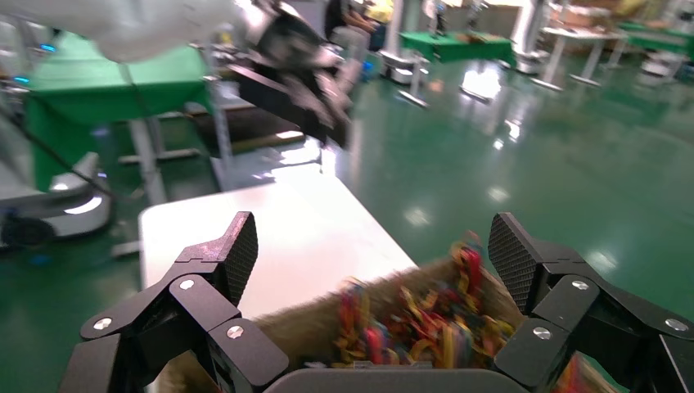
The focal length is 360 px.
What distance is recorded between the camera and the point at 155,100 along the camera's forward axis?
1186mm

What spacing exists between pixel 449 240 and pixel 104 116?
1.682 metres

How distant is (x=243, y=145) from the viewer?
5.244 feet

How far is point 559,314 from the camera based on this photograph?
0.083 metres

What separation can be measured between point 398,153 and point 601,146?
179.2 centimetres

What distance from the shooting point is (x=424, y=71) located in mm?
4128

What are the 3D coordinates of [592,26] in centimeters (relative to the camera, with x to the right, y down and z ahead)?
(350.8, -251.4, 510.6)

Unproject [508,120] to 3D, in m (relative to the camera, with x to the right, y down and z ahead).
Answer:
(1.541, -0.772, 3.441)

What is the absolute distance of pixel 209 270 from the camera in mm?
106

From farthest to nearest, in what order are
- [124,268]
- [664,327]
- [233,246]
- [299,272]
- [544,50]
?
[544,50] → [124,268] → [299,272] → [233,246] → [664,327]

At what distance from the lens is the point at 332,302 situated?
39.4 centimetres

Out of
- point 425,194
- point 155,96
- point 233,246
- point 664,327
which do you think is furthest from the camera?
point 425,194

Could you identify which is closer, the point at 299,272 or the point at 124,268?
the point at 299,272

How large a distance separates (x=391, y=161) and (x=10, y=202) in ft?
7.119

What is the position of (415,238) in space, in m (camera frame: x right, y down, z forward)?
(0.370, 0.214, 2.006)

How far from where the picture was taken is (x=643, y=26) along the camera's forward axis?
5070 mm

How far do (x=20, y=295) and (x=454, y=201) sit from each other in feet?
7.351

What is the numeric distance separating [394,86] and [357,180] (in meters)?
2.186

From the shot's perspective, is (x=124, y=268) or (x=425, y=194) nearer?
(x=124, y=268)

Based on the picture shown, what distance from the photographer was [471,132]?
10.554 ft

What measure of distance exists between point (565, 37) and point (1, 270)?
600.4 cm

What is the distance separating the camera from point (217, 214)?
926mm

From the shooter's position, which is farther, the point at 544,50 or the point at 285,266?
the point at 544,50
